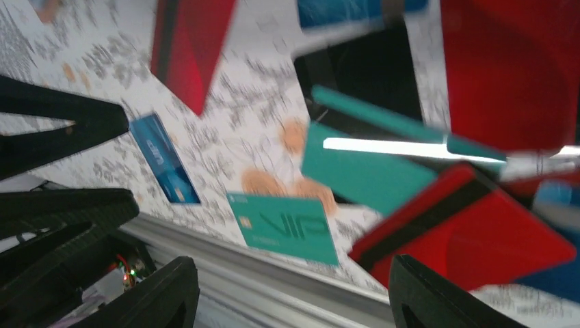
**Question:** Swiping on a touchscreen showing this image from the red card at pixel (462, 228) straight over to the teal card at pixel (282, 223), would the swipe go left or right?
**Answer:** left

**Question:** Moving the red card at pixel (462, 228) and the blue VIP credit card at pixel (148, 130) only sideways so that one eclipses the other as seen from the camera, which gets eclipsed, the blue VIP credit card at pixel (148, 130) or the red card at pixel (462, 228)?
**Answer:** the blue VIP credit card

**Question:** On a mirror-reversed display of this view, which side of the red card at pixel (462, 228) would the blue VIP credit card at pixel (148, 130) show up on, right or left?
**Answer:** right

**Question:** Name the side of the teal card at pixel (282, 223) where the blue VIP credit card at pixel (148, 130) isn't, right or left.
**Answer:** right

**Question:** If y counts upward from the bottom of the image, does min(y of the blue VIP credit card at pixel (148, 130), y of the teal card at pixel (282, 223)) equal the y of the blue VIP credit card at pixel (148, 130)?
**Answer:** no

